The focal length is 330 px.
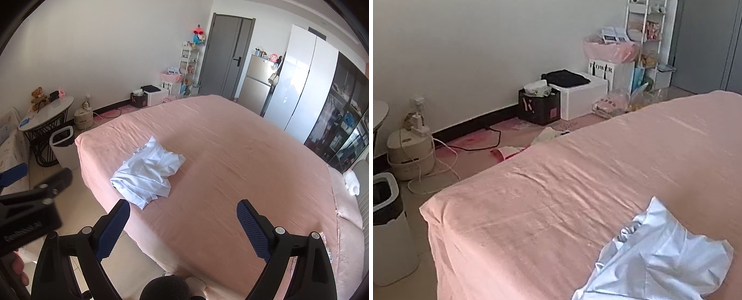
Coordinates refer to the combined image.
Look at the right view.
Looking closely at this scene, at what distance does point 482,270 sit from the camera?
49.9 centimetres

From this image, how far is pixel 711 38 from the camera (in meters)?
2.563

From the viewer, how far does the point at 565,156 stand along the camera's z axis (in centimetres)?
75.2

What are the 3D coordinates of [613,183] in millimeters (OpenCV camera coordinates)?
(114, 67, 667)

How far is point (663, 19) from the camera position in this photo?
2519 millimetres

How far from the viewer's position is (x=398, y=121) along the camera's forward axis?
62.70 inches

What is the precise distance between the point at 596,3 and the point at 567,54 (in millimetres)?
439

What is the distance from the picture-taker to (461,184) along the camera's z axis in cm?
64.8

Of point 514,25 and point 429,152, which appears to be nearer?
point 429,152

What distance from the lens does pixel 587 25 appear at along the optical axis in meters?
2.225

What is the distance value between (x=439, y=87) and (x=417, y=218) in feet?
2.457

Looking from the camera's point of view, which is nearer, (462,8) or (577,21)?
(462,8)

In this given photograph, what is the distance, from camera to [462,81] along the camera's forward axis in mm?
1782

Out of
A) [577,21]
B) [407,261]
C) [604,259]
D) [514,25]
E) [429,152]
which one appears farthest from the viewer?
[577,21]

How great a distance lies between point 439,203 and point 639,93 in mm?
2130

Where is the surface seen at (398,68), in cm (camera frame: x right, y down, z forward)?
(-79.3, -44.9, 150.0)

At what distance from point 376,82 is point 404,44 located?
0.726 feet

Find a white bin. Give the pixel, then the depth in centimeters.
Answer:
[378, 228], 84.8 centimeters
